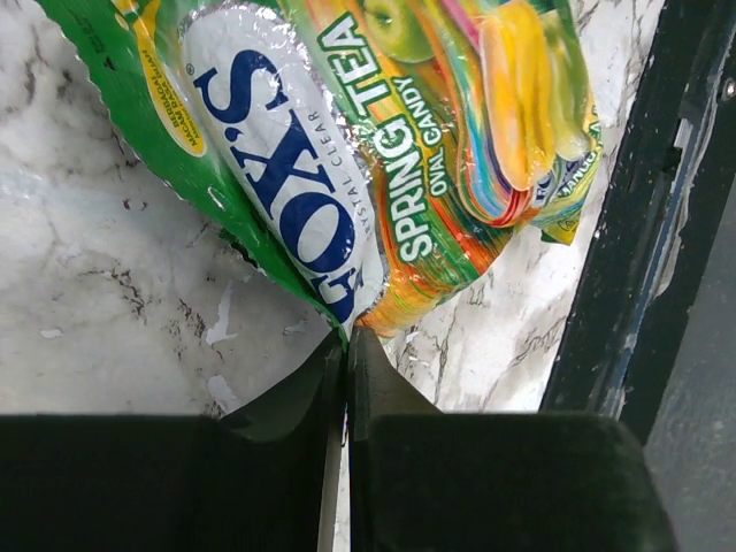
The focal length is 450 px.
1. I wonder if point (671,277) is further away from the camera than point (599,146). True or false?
True.
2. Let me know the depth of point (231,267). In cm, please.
14.1cm.
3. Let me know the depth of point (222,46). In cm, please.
10.2cm.
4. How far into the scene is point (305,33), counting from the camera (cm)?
10.7cm.
